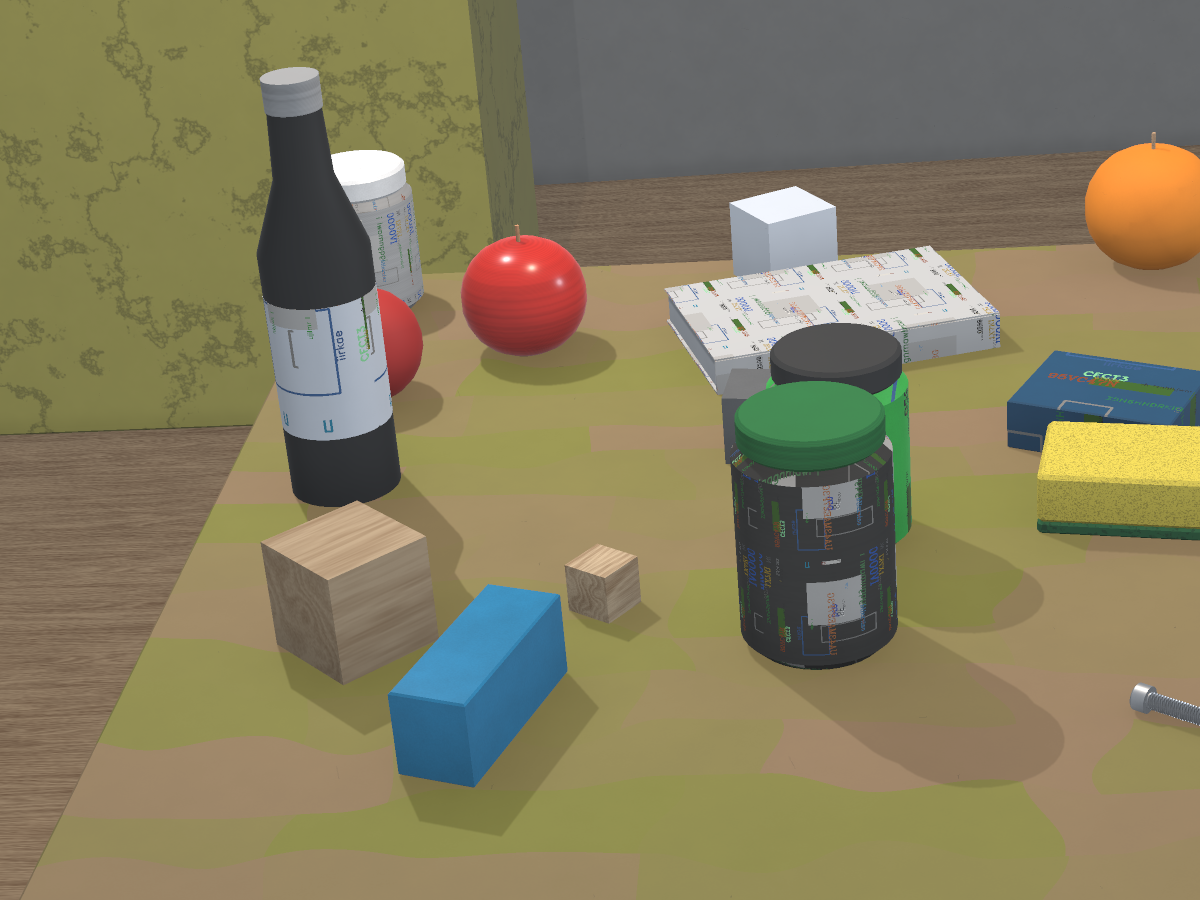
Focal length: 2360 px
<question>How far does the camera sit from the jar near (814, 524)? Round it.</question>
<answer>The camera is 1.0 m from the jar near (814, 524).</answer>
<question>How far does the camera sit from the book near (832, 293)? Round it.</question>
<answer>The camera is 1.4 m from the book near (832, 293).</answer>
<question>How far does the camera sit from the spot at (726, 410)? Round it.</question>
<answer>The camera is 1.3 m from the spot at (726, 410).</answer>
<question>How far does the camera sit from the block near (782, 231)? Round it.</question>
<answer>The camera is 1.5 m from the block near (782, 231).</answer>
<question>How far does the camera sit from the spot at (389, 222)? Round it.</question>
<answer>The camera is 1.5 m from the spot at (389, 222).</answer>
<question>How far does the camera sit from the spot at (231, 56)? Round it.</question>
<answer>The camera is 3.3 m from the spot at (231, 56).</answer>
